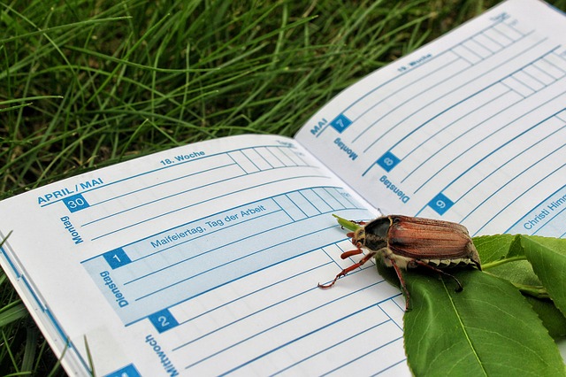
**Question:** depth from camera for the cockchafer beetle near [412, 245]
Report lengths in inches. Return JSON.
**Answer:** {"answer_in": 8.3}

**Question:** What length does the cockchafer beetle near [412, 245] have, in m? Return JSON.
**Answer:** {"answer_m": 0.027}

